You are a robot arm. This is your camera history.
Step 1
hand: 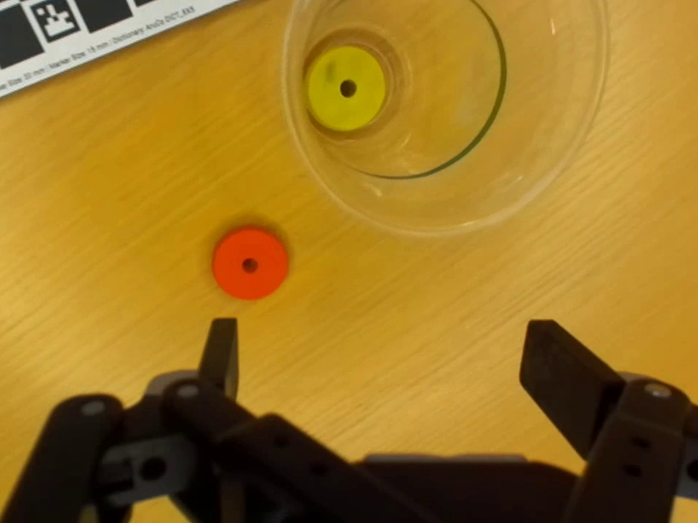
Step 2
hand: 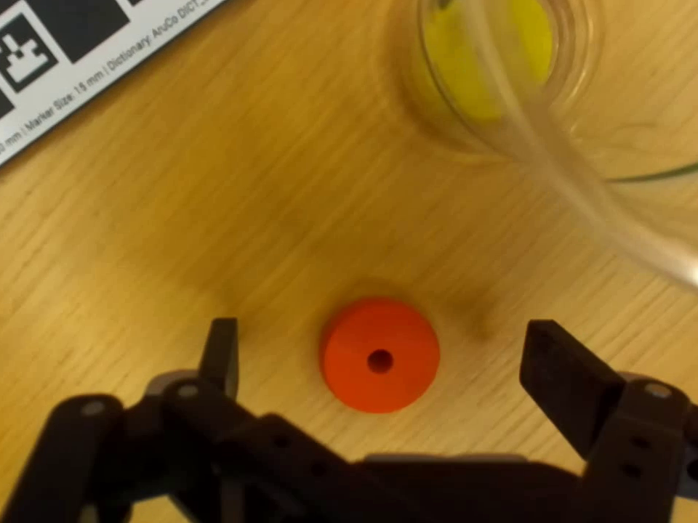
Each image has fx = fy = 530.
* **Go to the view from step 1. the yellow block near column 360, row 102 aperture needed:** 4 cm.
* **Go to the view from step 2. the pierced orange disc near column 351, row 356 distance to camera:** 16 cm.
